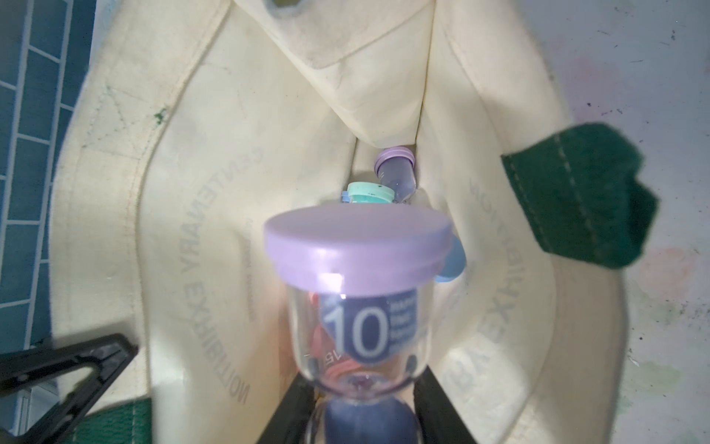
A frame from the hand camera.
**Give me the range from the camera to point column 384, row 389. Report lengths in millimetres. A rough figure will do.**
Close to 65 millimetres.

**Please estimate how far point column 395, row 84 lies from point column 172, row 21. Report lengths in millimetres. A rough figure will do.**
Looks like 108 millimetres.

**Am I right that point column 395, row 84 is closer to the camera than point column 328, row 65, or not? Yes or no?**
no

**how far away is point column 210, row 358 from the camera in this shot
Report lengths in millimetres. A rough figure will do.**
175 millimetres or so.

**How far is point column 384, row 389 away from point column 431, row 43, in millimetres? A rough figure will do.**
123 millimetres or so.

**Tell which is farther away: point column 431, row 43 or point column 440, row 422.**
Farther: point column 431, row 43

**How far from point column 440, row 422 is point column 328, row 65, in millimetres? A rough figure will do.**
Estimated: 136 millimetres.

**Range to point column 172, row 21, in millimetres? A rough figure will do.**
Estimated at 108 millimetres.

